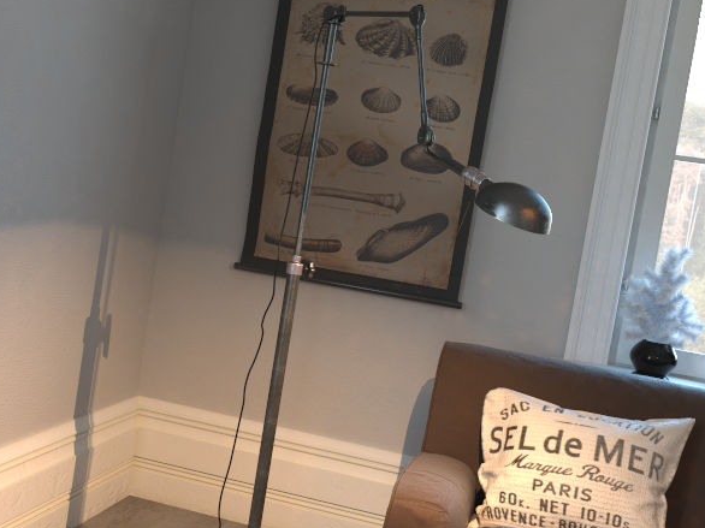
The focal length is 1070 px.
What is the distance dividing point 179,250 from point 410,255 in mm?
831

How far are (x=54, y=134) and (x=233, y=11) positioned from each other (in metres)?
1.05

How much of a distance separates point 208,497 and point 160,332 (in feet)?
1.99

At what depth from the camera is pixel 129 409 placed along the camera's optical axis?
3701 mm

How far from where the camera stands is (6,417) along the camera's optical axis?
2.89 meters

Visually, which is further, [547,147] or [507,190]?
[547,147]

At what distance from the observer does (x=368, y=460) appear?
3622 mm

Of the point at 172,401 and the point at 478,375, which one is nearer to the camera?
the point at 478,375

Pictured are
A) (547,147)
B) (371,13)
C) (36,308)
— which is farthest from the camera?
(547,147)

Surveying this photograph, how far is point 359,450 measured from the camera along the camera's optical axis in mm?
3640

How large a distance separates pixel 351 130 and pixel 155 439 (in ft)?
4.24

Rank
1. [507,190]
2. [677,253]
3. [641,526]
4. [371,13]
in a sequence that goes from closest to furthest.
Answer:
[507,190]
[371,13]
[641,526]
[677,253]

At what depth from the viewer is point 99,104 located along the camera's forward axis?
312 cm

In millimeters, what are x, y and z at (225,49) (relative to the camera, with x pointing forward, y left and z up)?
(3704, 444, 750)

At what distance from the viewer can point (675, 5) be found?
11.4 feet

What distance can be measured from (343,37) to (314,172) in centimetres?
46

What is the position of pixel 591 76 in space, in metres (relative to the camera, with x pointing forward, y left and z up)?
(3.46, -0.75, 0.60)

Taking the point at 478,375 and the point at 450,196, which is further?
the point at 450,196

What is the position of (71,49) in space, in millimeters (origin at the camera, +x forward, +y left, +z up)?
(2900, 779, 595)

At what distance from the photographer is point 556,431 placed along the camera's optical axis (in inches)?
108

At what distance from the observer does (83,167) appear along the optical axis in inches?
122

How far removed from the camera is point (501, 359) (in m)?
2.97

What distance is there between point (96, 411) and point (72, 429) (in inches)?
7.3
